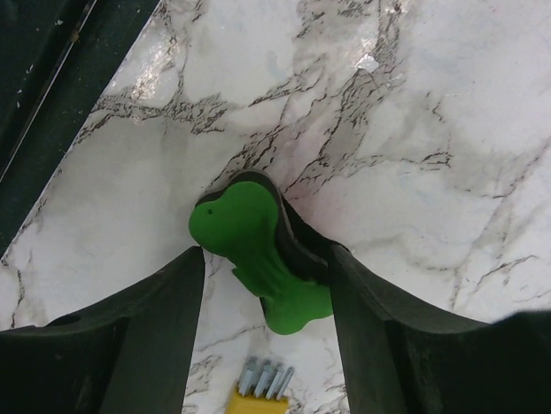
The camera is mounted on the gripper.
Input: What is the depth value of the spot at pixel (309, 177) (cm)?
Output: 14.9 centimetres.
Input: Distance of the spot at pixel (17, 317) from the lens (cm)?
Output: 17.5 centimetres.
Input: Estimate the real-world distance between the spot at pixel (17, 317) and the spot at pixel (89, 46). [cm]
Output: 13.9 centimetres.
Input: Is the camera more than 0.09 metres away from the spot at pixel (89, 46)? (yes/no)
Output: Yes.
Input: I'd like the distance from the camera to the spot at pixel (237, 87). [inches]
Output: 5.3 inches.
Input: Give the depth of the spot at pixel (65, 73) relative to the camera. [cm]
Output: 13.2 centimetres.
